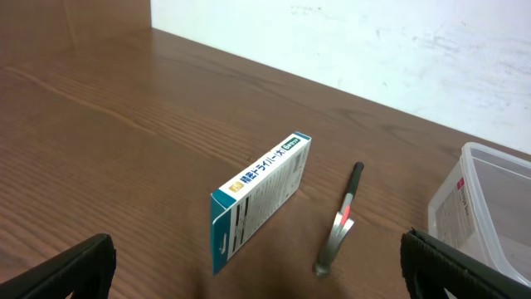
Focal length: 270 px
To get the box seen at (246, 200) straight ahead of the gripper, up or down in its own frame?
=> down
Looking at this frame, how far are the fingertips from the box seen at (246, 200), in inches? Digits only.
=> 5.0
